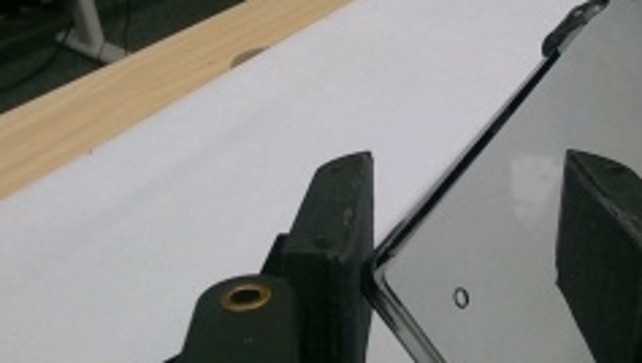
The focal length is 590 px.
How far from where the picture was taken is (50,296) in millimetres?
252

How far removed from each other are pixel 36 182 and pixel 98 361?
4.58 inches

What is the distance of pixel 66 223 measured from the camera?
0.284 metres

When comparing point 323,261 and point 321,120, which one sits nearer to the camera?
point 323,261

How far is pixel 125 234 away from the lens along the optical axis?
277mm

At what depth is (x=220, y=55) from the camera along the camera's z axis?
43.9 centimetres

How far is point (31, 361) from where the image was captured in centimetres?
23.0

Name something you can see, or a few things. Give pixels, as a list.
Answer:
- lid (616, 109)

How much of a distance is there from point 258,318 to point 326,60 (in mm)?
336

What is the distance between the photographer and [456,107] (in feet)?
1.134

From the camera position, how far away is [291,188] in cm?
29.6

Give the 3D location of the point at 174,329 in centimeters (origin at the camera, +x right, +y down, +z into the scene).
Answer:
(-5.4, 5.6, 23.6)

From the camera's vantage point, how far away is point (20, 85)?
1629mm

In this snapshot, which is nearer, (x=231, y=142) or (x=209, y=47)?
(x=231, y=142)

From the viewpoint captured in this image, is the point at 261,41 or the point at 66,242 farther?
the point at 261,41

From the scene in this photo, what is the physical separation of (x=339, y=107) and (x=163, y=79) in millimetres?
135

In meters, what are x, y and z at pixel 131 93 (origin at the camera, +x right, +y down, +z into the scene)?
(-0.120, -0.057, 0.402)

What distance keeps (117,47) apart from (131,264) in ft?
5.193
